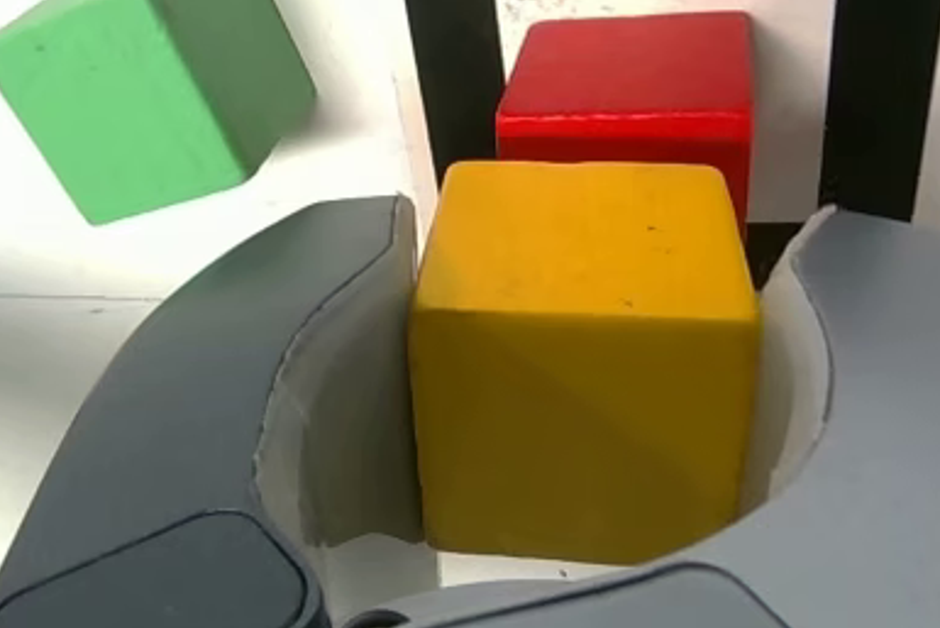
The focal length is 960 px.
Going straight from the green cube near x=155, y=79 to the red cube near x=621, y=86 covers 80 millimetres.
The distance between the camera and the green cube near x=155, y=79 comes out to 167 millimetres.
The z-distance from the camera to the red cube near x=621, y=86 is 158 millimetres.
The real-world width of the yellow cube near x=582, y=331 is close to 38 millimetres.
